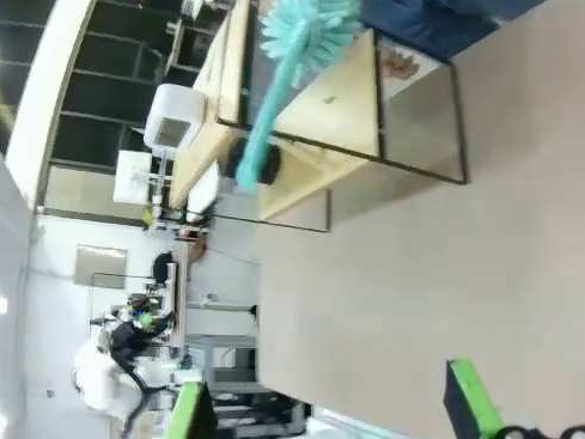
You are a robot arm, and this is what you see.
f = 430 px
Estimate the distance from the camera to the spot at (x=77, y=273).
Looks like 5.95 metres.
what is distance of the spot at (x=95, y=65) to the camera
I'd say 6.18 metres.
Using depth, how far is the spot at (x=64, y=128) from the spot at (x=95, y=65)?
Looks like 1.14 metres.
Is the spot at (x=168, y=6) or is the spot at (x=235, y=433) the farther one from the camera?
The spot at (x=168, y=6), I'd say.
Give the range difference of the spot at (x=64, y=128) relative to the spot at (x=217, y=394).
The gap is 3.60 metres.
